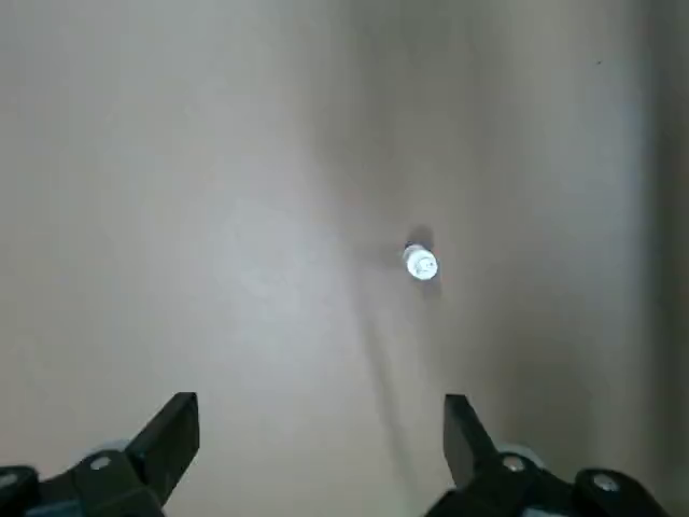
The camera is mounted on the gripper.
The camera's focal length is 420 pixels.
### Is the tiny whitish vitamin box near (420, 263) nearer the camera than point (144, 358), or is it the reverse?
the tiny whitish vitamin box near (420, 263)

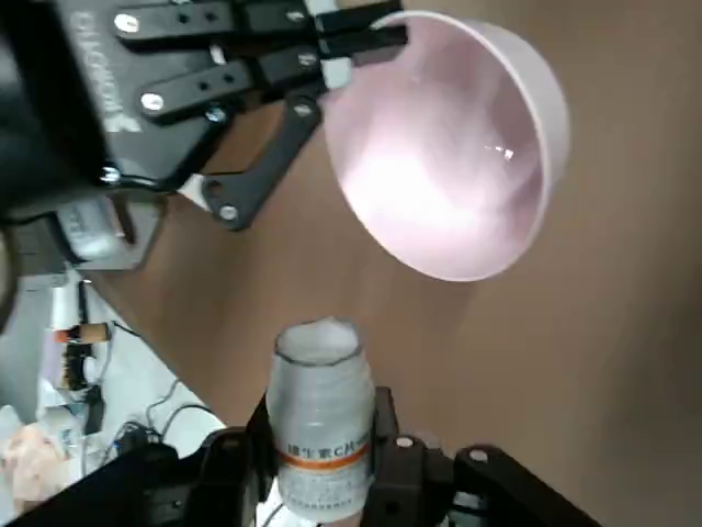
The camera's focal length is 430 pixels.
### Is point (407, 142) nearer the camera than the vitamin box near (319, 423), or is it the reverse?
the vitamin box near (319, 423)

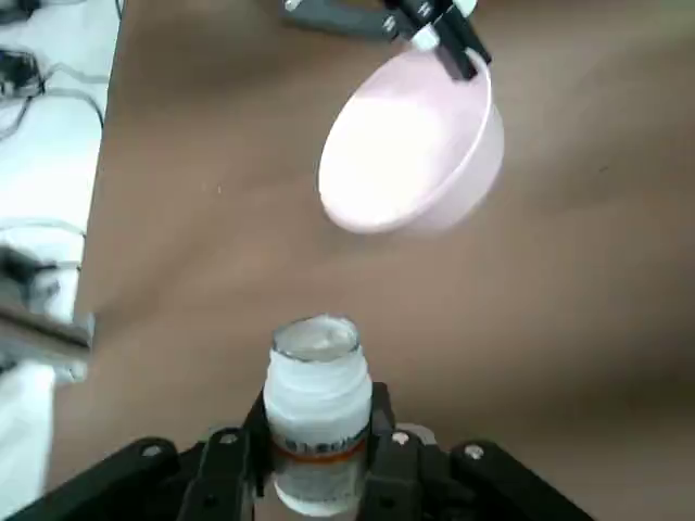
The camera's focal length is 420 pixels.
### Is point (159, 63) nearer the camera than the vitamin box near (316, 408), or is it the reverse?
the vitamin box near (316, 408)

